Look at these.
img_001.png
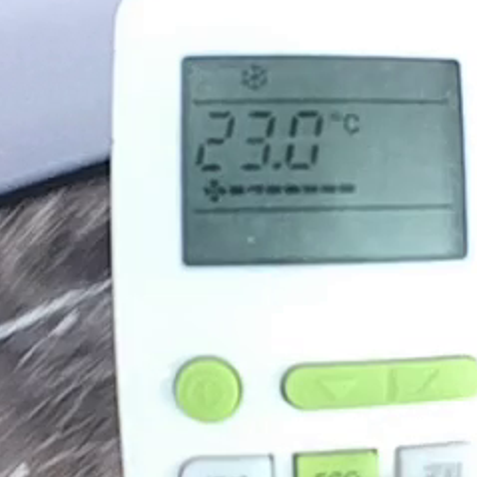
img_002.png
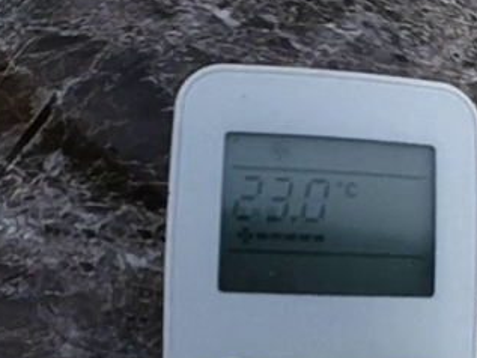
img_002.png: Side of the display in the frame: right.
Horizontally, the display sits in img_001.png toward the right.
